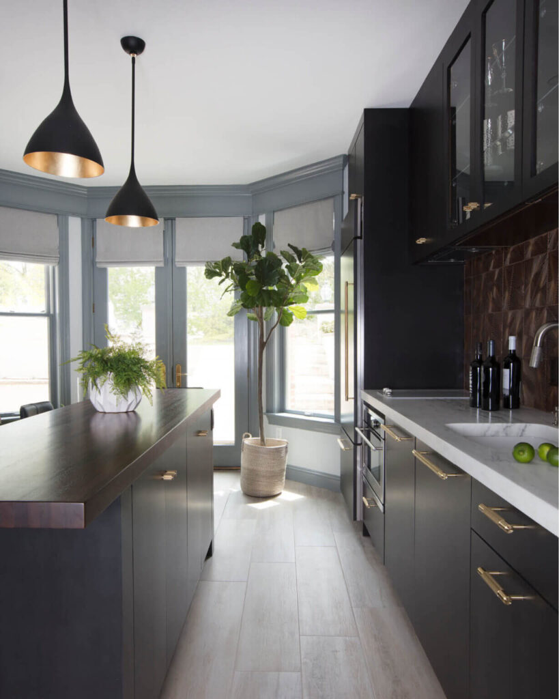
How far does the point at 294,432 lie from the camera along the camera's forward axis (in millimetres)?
4543

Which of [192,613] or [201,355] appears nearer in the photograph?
[192,613]

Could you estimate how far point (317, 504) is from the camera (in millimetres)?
3818

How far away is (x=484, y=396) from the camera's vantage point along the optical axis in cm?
222

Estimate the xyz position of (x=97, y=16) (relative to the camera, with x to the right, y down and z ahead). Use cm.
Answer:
(-89, -163, 237)

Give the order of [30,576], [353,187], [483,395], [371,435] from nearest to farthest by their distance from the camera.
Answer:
[30,576] → [483,395] → [371,435] → [353,187]

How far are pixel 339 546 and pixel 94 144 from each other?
2600mm

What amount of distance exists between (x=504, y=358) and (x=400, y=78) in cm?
181

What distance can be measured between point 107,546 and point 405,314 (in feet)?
7.67

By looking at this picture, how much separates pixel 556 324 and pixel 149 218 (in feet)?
6.92

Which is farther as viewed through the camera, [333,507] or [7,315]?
[7,315]

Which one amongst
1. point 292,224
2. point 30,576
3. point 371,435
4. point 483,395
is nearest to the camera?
point 30,576

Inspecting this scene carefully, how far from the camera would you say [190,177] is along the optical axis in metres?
4.68

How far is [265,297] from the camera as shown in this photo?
392 cm

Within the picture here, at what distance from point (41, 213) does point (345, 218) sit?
2.99 metres

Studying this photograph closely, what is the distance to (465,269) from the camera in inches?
119

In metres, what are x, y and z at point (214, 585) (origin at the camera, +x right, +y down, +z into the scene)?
(-0.35, 1.26, 2.59)

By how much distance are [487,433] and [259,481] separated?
8.10 ft

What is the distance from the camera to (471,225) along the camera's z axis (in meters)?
2.04

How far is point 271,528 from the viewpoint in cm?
336

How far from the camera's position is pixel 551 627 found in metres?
0.97

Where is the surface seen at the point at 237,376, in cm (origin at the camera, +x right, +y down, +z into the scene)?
(-42, 27, 485)

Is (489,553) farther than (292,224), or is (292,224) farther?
(292,224)
